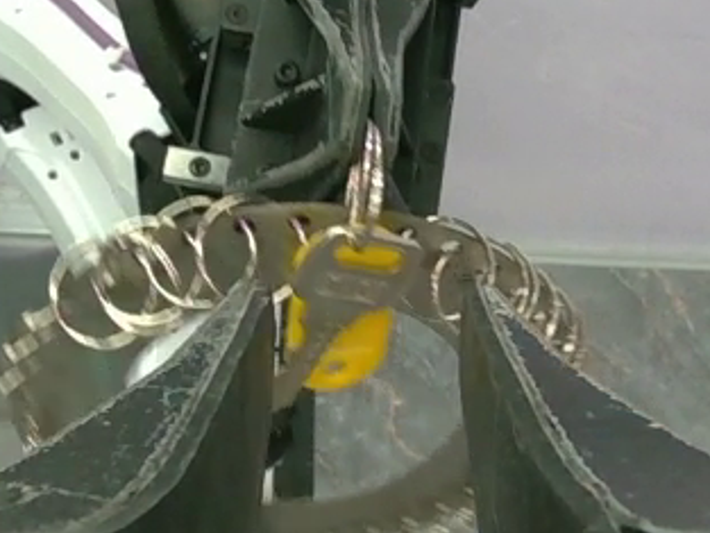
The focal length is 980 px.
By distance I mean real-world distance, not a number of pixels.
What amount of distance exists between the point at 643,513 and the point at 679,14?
2.529 ft

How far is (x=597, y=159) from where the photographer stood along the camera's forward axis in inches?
34.73

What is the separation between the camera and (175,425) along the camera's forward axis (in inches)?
3.68

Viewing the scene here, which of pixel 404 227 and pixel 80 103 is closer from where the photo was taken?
pixel 404 227

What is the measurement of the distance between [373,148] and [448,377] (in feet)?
2.01

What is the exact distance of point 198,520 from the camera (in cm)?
8.5

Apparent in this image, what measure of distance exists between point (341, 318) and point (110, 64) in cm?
30.4

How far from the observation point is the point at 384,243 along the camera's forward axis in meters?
0.18

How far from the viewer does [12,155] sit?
57.8cm

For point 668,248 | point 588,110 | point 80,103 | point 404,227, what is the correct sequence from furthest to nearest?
point 668,248
point 588,110
point 80,103
point 404,227

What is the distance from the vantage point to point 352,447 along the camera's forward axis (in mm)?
744

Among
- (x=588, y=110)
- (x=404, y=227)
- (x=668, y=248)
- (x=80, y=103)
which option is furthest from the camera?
(x=668, y=248)

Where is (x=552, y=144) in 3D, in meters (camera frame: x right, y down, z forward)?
(0.177, -0.111, 0.867)

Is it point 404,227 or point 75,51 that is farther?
point 75,51

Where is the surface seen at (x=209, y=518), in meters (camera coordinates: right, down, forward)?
(-0.013, 0.023, 0.091)

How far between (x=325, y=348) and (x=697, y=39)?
0.68m

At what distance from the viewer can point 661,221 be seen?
0.94 metres

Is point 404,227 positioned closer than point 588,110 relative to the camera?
Yes

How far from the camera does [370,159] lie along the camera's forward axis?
19.8 centimetres

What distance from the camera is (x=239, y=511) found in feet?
0.35

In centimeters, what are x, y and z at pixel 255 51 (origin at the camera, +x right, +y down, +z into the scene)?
(-2.8, -6.1, 27.1)

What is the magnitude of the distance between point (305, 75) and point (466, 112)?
0.59 m

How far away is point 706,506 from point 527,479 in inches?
0.58
